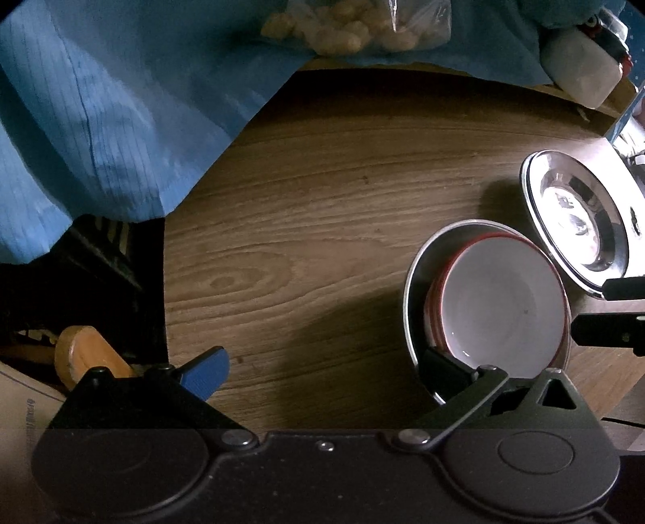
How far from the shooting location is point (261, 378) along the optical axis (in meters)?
0.181

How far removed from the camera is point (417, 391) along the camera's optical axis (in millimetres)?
184

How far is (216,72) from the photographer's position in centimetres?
19.9

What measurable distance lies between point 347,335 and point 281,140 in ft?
0.585

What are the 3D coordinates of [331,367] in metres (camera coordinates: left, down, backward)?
(-0.004, 0.060, -0.187)

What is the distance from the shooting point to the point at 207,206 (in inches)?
8.89

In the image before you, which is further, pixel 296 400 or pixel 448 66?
pixel 448 66

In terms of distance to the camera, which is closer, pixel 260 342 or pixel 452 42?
pixel 260 342

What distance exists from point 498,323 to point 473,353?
24 mm

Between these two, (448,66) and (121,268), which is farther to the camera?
(448,66)

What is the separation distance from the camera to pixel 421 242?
225 mm

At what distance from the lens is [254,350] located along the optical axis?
18.8 cm

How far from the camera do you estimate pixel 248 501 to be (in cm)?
4.0

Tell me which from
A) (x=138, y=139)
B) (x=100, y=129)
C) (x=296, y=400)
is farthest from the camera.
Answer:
(x=296, y=400)

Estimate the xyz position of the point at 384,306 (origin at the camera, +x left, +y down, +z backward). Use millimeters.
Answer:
(-41, 23, -205)

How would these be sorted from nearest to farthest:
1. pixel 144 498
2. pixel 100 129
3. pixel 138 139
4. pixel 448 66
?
pixel 144 498 < pixel 100 129 < pixel 138 139 < pixel 448 66

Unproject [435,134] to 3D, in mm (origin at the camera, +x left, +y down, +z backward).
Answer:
(-113, -139, -274)

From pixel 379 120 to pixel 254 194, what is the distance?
0.484 ft

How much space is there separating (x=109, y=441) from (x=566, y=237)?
1.128ft

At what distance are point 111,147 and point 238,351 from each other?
0.143 meters

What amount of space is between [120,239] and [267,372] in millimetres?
159

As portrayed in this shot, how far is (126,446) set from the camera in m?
0.046

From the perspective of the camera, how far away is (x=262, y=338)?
0.191m
